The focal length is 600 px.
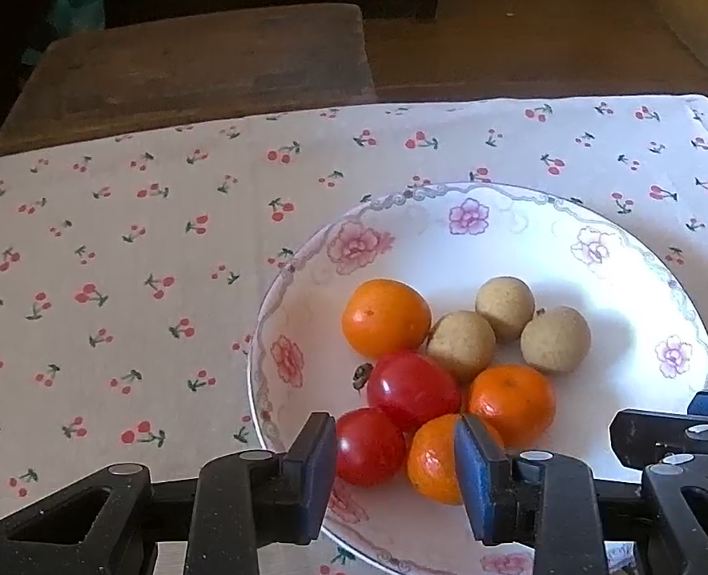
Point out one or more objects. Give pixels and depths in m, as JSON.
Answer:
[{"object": "cherry-print cloth", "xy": [82, 271], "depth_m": 0.300}, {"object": "red tomato", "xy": [370, 447], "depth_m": 0.203}, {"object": "plate", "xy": [602, 247], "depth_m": 0.264}]

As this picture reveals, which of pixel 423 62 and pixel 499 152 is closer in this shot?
pixel 499 152

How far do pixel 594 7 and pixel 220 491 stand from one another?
46.99 inches

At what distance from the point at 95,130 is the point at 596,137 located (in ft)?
1.099

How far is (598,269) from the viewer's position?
0.867 ft

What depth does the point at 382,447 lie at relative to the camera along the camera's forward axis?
0.667 feet

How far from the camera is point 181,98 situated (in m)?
0.393

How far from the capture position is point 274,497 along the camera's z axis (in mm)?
104

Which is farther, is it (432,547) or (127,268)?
(127,268)

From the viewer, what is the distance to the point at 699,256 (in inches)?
11.45

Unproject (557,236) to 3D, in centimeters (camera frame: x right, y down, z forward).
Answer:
(9.7, -2.4, 27.4)

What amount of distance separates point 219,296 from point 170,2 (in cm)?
76.3

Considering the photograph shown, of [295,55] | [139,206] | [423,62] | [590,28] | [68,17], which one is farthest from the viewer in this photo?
[590,28]

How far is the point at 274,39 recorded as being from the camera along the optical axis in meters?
0.437

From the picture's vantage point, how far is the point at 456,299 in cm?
27.3

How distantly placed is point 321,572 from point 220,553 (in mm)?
150

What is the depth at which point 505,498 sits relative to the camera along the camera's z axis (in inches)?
4.00

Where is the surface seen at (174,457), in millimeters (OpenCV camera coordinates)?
(-75, 70, 233)
